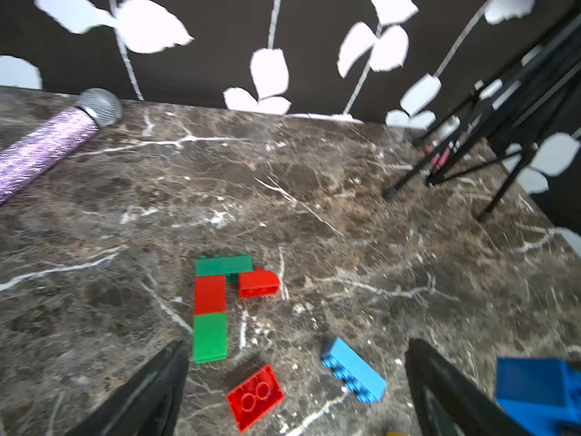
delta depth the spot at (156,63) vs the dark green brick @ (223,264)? 14.0 cm.
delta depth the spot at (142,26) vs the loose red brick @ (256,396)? 14.2 cm.
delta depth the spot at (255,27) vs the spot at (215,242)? 7.8 cm.
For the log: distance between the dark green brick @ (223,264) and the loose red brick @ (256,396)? 12.9 cm.
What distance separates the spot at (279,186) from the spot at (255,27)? 25.8 cm.
